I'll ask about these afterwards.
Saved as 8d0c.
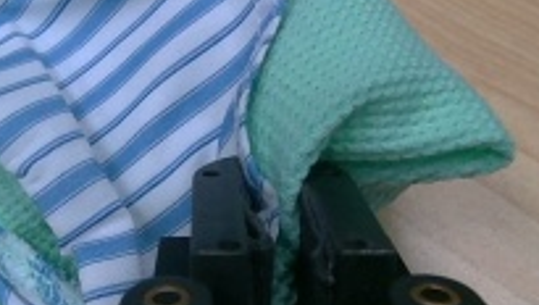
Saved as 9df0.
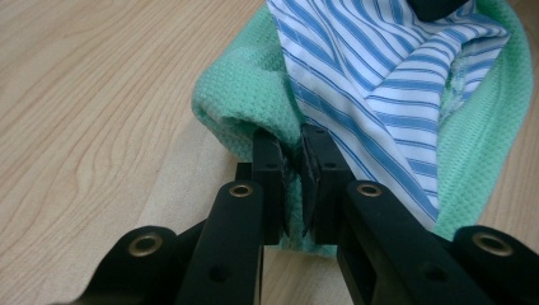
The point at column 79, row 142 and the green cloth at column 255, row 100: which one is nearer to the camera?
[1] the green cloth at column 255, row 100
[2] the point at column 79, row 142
1

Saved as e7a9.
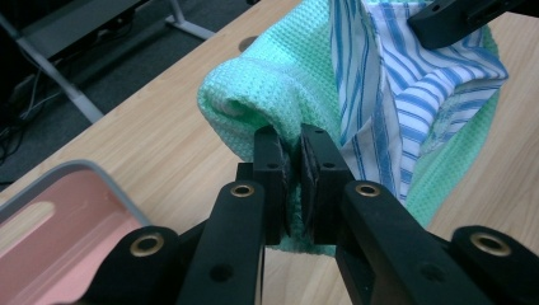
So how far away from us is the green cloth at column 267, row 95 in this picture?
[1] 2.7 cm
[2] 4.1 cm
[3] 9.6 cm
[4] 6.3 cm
3

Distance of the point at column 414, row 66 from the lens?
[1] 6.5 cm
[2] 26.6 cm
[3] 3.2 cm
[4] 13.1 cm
4

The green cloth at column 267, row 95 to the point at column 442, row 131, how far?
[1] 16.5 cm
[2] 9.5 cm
2

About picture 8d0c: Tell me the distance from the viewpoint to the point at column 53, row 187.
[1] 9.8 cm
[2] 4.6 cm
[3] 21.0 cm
1

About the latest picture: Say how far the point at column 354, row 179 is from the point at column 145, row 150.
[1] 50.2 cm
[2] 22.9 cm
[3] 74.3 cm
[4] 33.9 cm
4

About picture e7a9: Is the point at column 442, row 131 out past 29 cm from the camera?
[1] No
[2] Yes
1

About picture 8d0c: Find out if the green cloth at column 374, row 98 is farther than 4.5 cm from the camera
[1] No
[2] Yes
2

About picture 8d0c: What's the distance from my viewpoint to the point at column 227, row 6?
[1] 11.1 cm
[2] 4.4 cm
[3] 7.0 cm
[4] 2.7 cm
1

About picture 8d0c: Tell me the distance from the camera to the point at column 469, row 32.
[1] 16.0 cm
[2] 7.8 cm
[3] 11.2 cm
1

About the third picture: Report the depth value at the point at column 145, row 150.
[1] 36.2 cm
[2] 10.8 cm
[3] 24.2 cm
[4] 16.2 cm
1

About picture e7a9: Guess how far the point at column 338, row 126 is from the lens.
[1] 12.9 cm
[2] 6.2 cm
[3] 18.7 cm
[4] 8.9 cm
1

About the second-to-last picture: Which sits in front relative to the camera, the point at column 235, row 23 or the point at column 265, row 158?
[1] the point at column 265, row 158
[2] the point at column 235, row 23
1

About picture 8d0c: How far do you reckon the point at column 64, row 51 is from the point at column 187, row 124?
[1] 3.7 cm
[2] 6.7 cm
1

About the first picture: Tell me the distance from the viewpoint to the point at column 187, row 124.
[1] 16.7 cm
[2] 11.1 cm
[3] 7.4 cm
2

